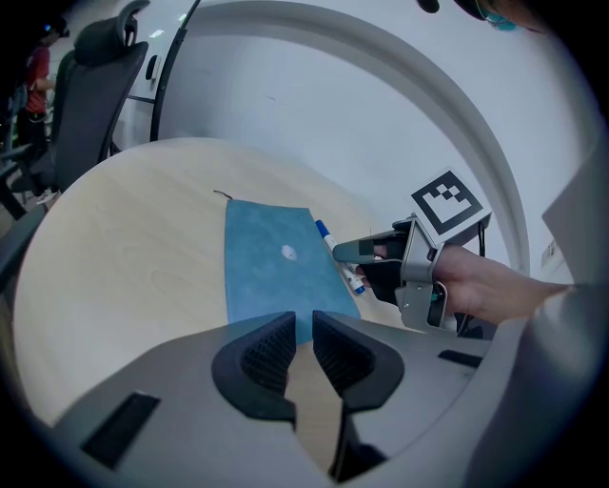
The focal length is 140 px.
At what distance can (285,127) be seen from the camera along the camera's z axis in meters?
0.658

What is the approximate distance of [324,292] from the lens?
0.184 metres

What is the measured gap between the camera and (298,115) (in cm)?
61.2

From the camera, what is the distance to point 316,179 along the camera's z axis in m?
0.607

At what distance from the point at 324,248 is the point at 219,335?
20.2cm

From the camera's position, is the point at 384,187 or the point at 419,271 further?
the point at 384,187

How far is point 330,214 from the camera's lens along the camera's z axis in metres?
0.389

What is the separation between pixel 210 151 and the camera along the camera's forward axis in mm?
341

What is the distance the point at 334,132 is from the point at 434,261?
0.789 m

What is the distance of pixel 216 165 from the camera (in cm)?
29.3

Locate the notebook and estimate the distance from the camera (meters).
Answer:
(272, 273), 0.167 meters

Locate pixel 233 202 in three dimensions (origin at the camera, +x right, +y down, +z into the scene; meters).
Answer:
(-0.119, -0.068, 0.219)

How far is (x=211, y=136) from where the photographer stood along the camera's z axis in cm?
74.3

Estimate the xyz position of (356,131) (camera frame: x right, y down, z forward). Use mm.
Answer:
(258, -571, 599)

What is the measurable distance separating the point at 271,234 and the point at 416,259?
18.1cm

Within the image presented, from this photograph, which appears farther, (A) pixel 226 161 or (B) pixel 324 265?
(A) pixel 226 161

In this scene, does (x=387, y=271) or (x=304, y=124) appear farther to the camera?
(x=304, y=124)

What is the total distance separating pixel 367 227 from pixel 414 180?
1.669ft
